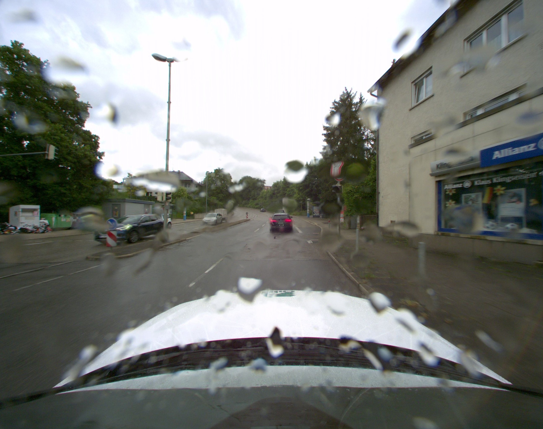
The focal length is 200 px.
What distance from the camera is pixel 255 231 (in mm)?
16737

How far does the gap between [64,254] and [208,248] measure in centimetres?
588

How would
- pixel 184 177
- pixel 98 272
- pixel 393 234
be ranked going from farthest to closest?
pixel 184 177
pixel 393 234
pixel 98 272

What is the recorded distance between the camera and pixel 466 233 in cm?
591

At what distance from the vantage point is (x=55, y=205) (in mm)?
20224

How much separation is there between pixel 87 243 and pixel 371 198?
1753cm

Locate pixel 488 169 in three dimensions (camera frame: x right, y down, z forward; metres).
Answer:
(5.58, -1.13, 5.33)

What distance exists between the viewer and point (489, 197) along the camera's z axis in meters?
5.54

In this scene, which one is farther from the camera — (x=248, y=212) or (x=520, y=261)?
(x=248, y=212)

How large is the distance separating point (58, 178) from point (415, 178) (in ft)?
97.8

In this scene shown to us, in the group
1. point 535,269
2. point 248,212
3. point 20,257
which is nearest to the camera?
point 535,269

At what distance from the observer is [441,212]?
731 cm

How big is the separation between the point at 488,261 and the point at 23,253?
16.5 metres

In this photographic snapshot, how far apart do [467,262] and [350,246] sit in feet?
12.2

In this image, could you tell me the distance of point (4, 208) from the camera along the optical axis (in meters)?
19.8

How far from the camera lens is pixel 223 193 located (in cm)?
5937

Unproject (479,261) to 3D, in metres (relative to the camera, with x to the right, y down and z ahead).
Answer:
(5.31, 1.23, 5.29)

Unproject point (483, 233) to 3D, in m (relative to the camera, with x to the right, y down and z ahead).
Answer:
(5.64, 0.53, 5.51)

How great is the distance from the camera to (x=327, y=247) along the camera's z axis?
847 cm

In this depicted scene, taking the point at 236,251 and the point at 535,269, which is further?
the point at 236,251

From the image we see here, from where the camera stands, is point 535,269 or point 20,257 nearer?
point 535,269

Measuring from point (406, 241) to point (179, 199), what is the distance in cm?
4222

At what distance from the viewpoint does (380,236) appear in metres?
11.8
